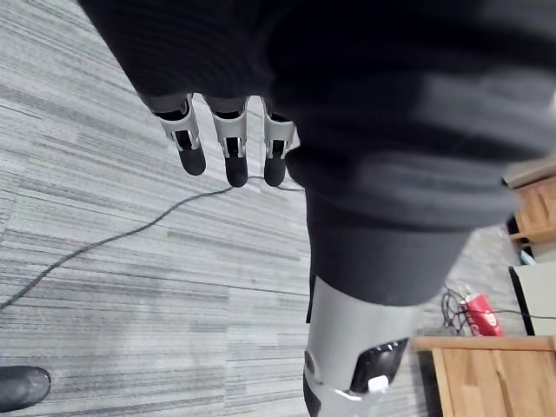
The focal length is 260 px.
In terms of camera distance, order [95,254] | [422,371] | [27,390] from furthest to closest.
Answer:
[422,371] > [95,254] > [27,390]

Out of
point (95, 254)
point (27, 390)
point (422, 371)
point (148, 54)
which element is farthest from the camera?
point (422, 371)

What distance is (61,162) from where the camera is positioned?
0.58 metres

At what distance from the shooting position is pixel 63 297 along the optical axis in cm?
52.0

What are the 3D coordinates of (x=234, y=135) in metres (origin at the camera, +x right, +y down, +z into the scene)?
(-0.029, -0.049, 0.156)

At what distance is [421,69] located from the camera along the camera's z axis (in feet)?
0.14

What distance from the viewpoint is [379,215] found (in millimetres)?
55

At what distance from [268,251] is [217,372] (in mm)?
358

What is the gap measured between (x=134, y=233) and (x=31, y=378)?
0.31 metres

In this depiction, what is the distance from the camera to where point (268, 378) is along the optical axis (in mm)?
734

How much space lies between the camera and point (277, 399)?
734mm

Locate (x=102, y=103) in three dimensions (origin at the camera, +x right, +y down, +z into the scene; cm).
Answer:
(-46.1, -28.9, 66.8)

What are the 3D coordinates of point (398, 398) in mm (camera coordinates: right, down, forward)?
(460, 728, 1054)

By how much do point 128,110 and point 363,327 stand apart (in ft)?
2.73

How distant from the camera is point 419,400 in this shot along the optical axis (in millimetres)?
1113

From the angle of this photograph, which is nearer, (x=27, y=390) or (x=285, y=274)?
(x=27, y=390)

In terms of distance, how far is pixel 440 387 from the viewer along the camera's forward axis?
1.03 m

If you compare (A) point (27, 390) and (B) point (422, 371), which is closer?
(A) point (27, 390)

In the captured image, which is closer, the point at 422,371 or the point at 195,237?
the point at 195,237

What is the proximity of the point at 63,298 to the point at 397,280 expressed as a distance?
0.67 m

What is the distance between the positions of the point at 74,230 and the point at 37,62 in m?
0.42

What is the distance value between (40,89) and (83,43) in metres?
0.19

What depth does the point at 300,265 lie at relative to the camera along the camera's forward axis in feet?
3.03
